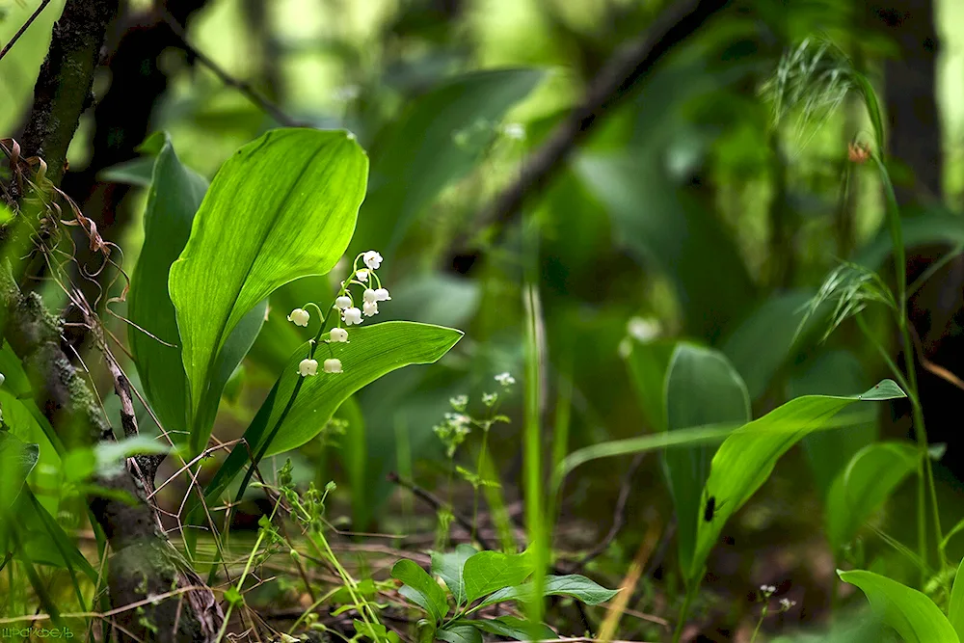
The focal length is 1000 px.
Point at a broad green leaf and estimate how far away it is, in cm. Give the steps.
Pixel: (263, 236)
Edge pixels: (191, 436), (335, 132)
Size in the image = √((335 − 191)² + (436 − 132)²) = 336 px
Actual size ≈ 14.8 cm
Distance from the camera = focal length × actual size / size in the image = 1000 × 14.8 / 336 = 44.0 cm
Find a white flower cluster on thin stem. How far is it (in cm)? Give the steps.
Pixel: (344, 311)
Edge pixels: (301, 375), (381, 255)
Size in the image = √((381 − 301)² + (375 − 255)²) = 144 px
Actual size ≈ 6.2 cm
Distance from the camera = focal length × actual size / size in the image = 1000 × 6.2 / 144 = 43.1 cm
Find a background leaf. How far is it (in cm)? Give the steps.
Pixel: (689, 409)
Edge pixels: (683, 569), (709, 349)
Size in the image = √((709 − 683)² + (569 − 349)²) = 222 px
Actual size ≈ 12.7 cm
Distance from the camera = focal length × actual size / size in the image = 1000 × 12.7 / 222 = 57.2 cm
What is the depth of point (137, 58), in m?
0.617
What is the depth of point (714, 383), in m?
0.586
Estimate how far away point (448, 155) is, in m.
0.745
